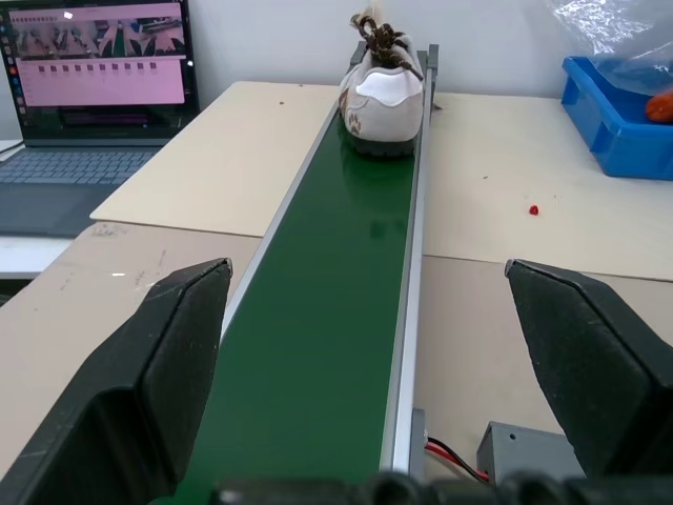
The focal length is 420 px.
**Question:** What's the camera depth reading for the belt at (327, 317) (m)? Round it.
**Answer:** 0.20

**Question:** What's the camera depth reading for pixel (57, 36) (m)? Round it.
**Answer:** 0.66

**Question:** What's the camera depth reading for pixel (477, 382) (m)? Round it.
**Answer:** 0.25

